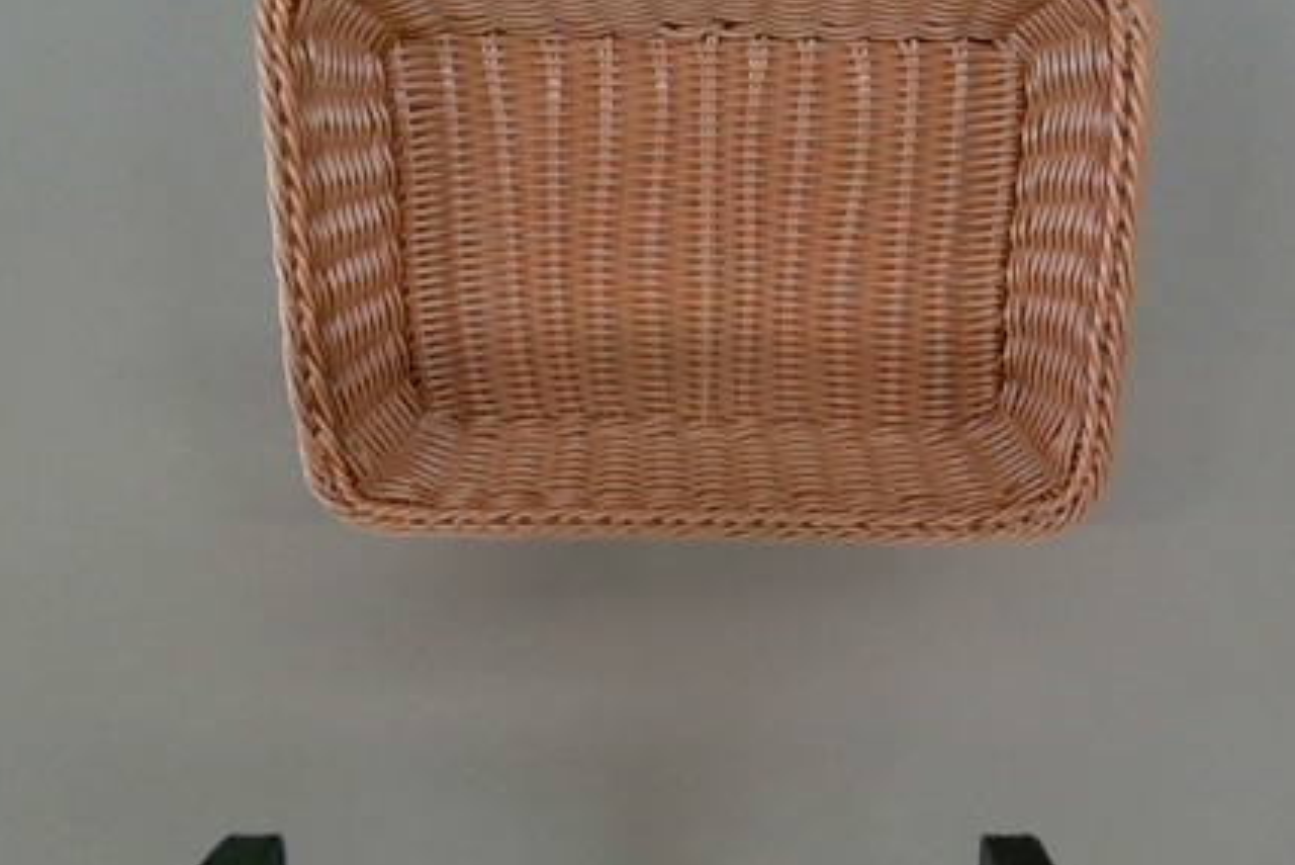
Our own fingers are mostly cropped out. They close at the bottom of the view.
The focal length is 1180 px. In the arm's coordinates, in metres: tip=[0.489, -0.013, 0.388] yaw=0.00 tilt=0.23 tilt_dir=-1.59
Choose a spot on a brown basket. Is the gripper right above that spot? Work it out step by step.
Brown basket: at (683, 229)
Spot straight below the gripper: (687, 287)
Offset right in the image ≈ -0.001 m
Offset up in the image ≈ 0.026 m
Image right, in the arm's axes = (cos(yaw), sin(yaw)) = (cos(0.00), sin(0.00)) = (1.000, 0.000)
Image up, in the arm's axes = (-sin(yaw), cos(yaw)) = (0.000, 1.000)
Move = offset right × image right + offset up × image up = -0.001 × (1.000, 0.000) + 0.026 × (0.000, 1.000) = (-0.001, 0.026) m
Target = tip + move = (0.489, -0.013) + (-0.001, 0.026) = (0.488, 0.013) m
Length of the move = √((-0.001)² + 0.026²) = 0.026 m
Lined up (within 0.02 m)? 0.026 ≥ 0.02, so no
